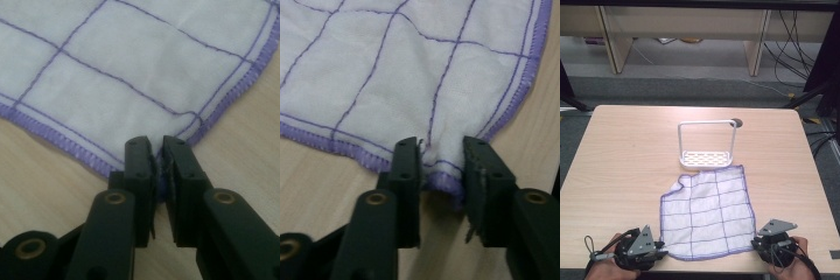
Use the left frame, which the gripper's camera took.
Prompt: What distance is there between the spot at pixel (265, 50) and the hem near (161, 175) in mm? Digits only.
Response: 96

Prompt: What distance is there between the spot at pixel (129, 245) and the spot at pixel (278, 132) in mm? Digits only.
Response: 104

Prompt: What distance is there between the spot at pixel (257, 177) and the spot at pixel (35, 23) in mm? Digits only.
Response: 142

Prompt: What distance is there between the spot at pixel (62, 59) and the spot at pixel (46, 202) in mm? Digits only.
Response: 75

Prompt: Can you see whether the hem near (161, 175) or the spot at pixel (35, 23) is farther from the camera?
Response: spot at pixel (35, 23)

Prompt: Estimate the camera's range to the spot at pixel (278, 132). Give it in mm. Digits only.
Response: 126

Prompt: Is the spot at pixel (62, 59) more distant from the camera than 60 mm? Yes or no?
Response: Yes.

